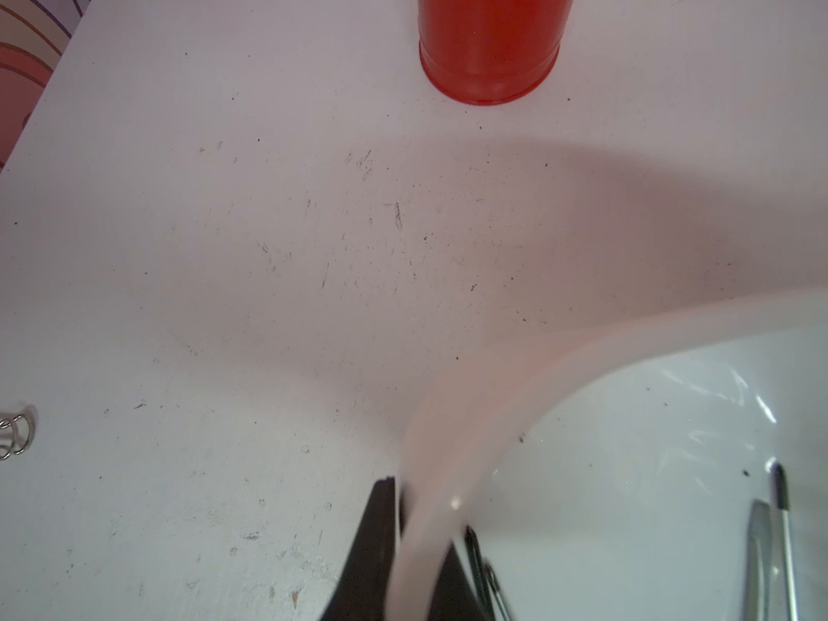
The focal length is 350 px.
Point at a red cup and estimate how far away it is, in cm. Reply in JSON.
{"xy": [488, 46], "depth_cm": 19.2}
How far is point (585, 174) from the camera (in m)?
0.205
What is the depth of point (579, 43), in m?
0.226
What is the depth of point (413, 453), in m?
0.179
